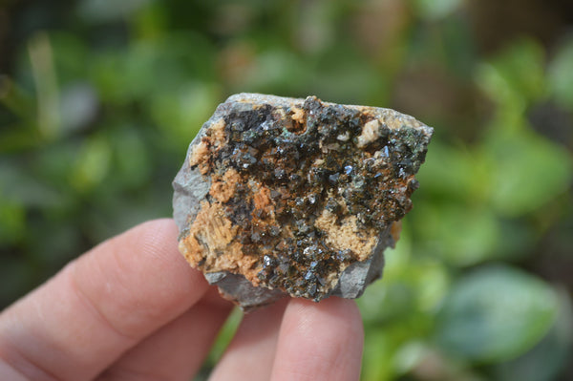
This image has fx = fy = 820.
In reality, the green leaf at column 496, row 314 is 1.5 inches wide.
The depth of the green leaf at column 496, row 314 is 13.0 inches.
